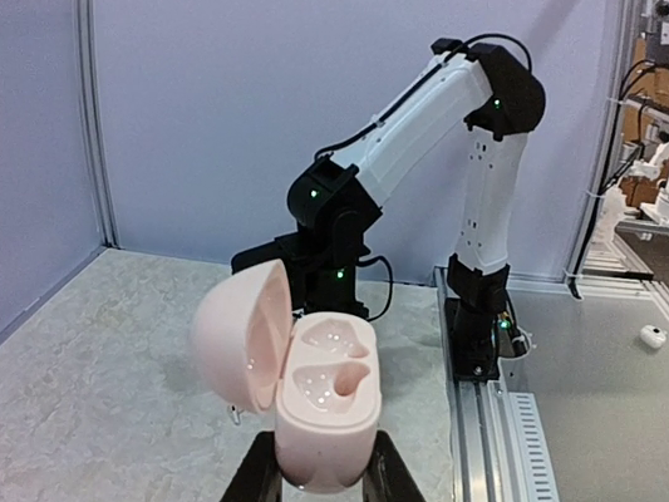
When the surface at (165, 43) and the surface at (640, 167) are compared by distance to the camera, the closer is the surface at (165, 43).
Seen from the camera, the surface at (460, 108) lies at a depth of 406 millimeters.
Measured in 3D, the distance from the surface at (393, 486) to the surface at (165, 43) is 832 millimeters.
